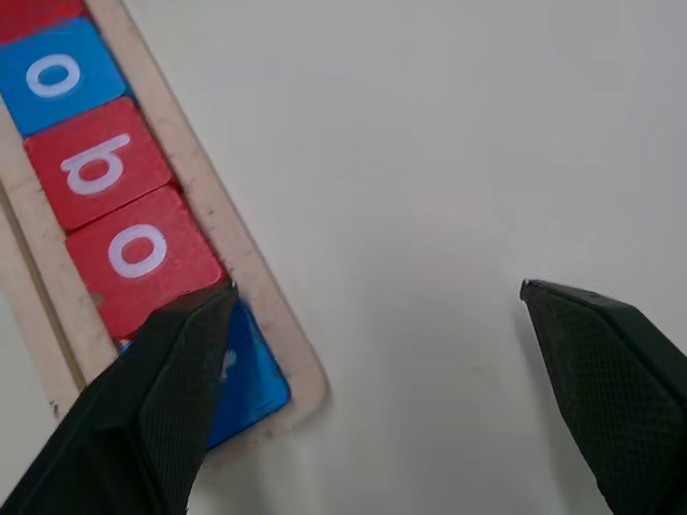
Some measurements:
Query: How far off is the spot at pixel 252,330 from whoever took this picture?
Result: 4.2 inches
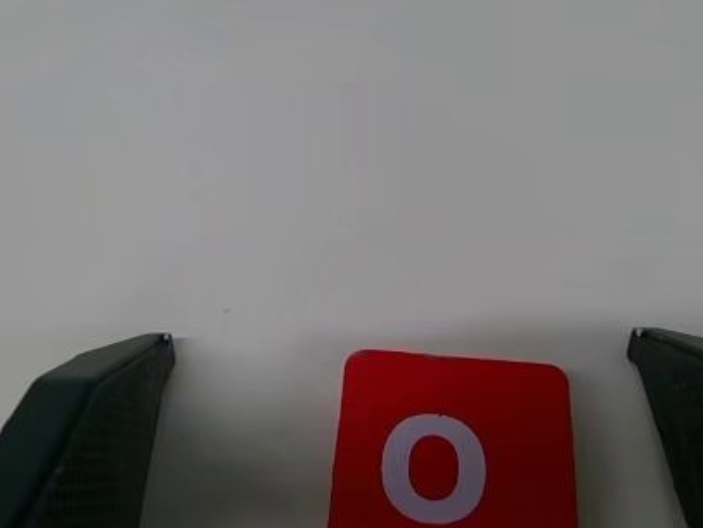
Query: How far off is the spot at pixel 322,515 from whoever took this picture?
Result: 3.8 inches
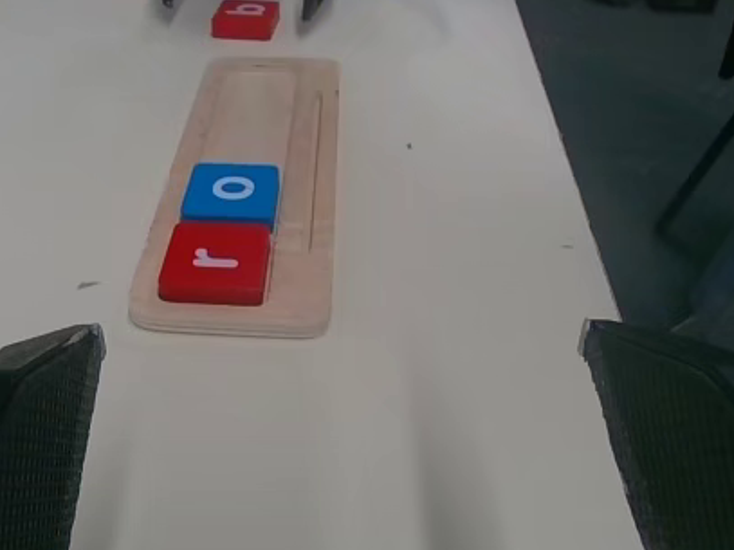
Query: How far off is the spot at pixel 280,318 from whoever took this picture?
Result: 7.5 inches
